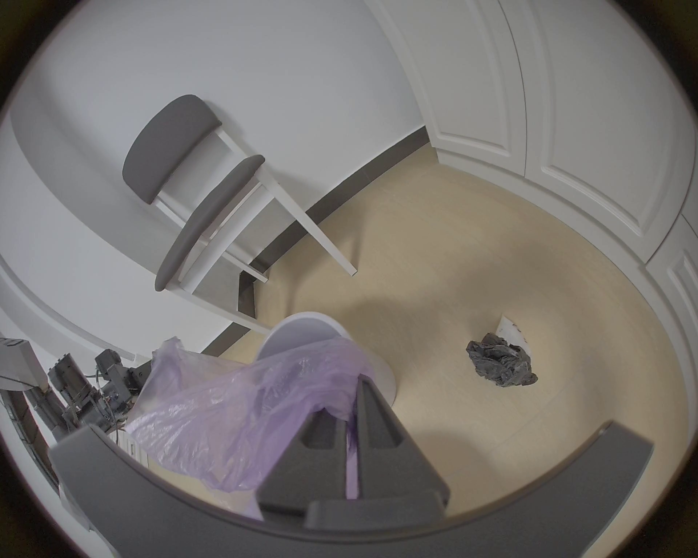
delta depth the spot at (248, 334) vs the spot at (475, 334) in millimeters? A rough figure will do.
The camera's distance to the spot at (248, 334) is greater than its distance to the spot at (475, 334) by 398 mm.
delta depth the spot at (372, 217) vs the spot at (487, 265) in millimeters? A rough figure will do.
The camera's distance to the spot at (372, 217) is greater than its distance to the spot at (487, 265) by 306 mm.
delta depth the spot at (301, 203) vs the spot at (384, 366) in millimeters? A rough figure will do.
The camera's distance to the spot at (301, 203) is greater than its distance to the spot at (384, 366) by 408 mm.
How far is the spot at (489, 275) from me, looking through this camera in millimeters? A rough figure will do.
The spot at (489, 275) appears at a camera distance of 397 mm.
